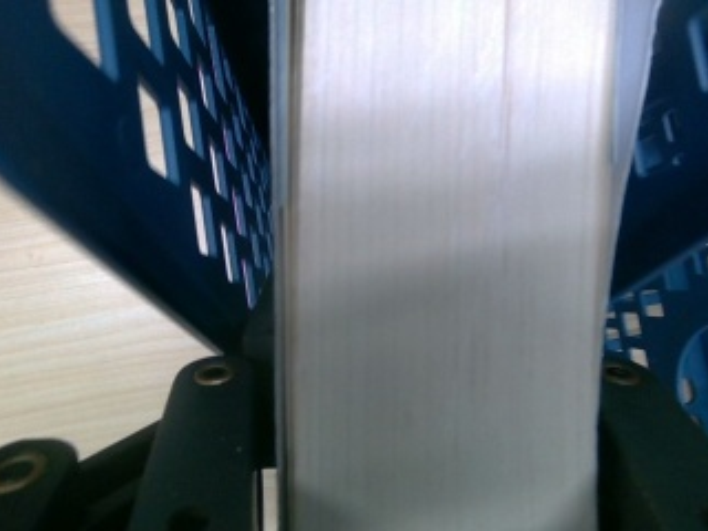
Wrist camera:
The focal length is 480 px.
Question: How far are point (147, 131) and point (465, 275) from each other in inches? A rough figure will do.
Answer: Looks like 11 inches.

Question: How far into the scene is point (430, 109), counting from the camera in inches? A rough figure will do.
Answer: 2 inches.

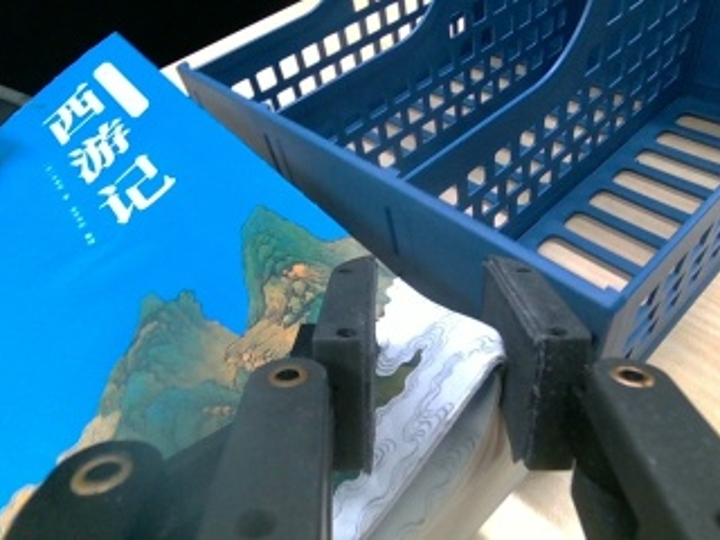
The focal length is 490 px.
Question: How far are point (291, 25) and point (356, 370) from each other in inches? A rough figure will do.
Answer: Looks like 11 inches.

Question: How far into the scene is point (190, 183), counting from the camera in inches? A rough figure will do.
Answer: 7 inches.

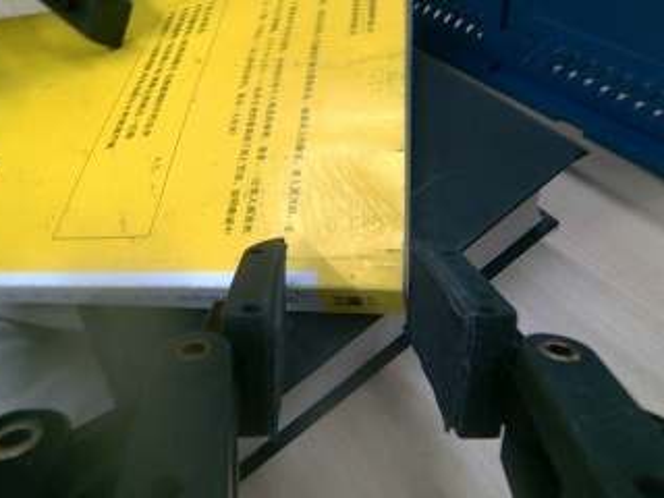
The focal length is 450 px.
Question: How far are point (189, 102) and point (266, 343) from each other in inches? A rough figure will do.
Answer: Looks like 4 inches.

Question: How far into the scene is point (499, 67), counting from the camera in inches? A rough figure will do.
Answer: 8 inches.

